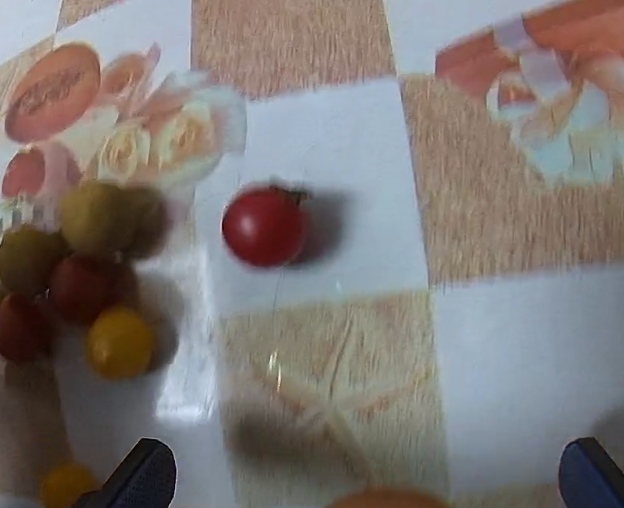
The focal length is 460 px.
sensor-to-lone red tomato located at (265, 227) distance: 11.5 cm
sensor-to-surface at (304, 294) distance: 13.1 cm
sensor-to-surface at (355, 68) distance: 13.4 cm
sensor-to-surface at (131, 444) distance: 13.8 cm
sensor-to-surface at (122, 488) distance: 8.2 cm
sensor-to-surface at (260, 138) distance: 13.8 cm
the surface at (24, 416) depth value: 14.9 cm
